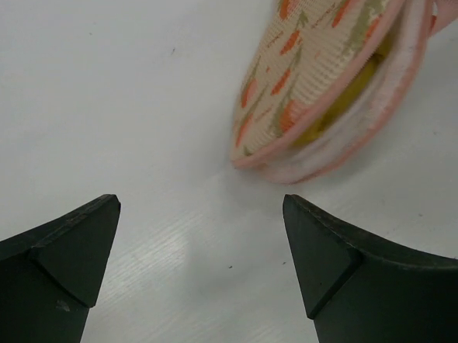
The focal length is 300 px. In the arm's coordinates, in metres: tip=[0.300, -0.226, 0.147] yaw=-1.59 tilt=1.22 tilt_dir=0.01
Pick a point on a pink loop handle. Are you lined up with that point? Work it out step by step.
Pink loop handle: pixel (446, 17)
Where the gripper would land, going straight down: (217, 231)
Offset right in the picture ≈ 0.144 m
Offset up in the picture ≈ 0.108 m
Picture right, in the arm's axes = (cos(yaw), sin(yaw)) = (cos(-1.59), sin(-1.59)) = (-0.019, -1.000)
Picture up, in the arm's axes = (-sin(yaw), cos(yaw)) = (1.000, -0.019)
Move = offset right × picture right + offset up × picture up = 0.144 × (-0.019, -1.000) + 0.108 × (1.000, -0.019) = (0.105, -0.146) m
Target = tip + move = (0.300, -0.226) + (0.105, -0.146) = (0.405, -0.372) m
Distance to move = √(0.105² + (-0.146)²) = 0.180 m
Lined up (within 0.02 m)? 0.180 ≥ 0.02, so no
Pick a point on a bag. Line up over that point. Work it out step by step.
Bag: pixel (332, 70)
Where the gripper would land, going straight down: (217, 231)
Offset right in the picture ≈ 0.075 m
Offset up in the picture ≈ 0.075 m
Picture right, in the arm's axes = (cos(yaw), sin(yaw)) = (cos(-1.59), sin(-1.59)) = (-0.019, -1.000)
Picture up, in the arm's axes = (-sin(yaw), cos(yaw)) = (1.000, -0.019)
Move = offset right × picture right + offset up × picture up = 0.075 × (-0.019, -1.000) + 0.075 × (1.000, -0.019) = (0.074, -0.076) m
Target = tip + move = (0.300, -0.226) + (0.074, -0.076) = (0.374, -0.302) m
Distance to move = √(0.074² + (-0.076)²) = 0.106 m
Lined up already (within 0.02 m)? 0.106 ≥ 0.02, so no
